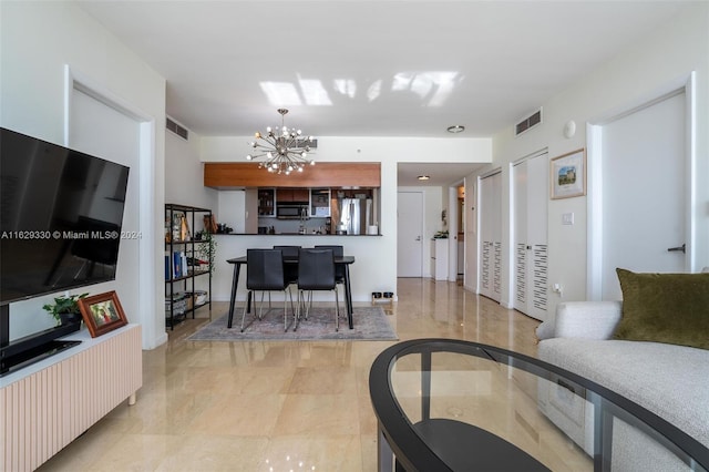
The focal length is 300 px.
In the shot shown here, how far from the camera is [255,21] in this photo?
2.03m

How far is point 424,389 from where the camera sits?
126cm

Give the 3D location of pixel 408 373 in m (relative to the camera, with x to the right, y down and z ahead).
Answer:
(0.22, 0.55, 1.20)

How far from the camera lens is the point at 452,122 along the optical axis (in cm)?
389

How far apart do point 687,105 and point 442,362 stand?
232 centimetres

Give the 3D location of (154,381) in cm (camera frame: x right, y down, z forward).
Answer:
(-139, 101, 208)

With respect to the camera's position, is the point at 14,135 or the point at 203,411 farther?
the point at 203,411

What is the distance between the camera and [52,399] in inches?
48.8

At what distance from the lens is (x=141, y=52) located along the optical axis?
2.40 meters

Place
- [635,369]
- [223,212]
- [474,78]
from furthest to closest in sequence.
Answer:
1. [223,212]
2. [474,78]
3. [635,369]

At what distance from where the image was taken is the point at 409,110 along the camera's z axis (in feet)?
11.4

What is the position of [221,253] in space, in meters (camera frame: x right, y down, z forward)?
(-2.06, 0.27, 4.62)

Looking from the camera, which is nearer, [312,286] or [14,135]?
[14,135]

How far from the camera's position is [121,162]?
238cm

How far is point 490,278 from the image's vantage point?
470 centimetres

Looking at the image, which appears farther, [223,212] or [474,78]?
[223,212]

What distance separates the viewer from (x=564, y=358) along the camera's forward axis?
4.80 ft

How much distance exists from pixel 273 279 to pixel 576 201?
3.13m

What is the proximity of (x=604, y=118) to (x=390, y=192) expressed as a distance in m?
2.57

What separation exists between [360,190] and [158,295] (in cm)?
367

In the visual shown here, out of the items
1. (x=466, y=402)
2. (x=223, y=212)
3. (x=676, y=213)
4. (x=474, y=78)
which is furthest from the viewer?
(x=223, y=212)

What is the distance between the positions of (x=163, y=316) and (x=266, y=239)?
1.94 meters

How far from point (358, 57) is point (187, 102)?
208cm
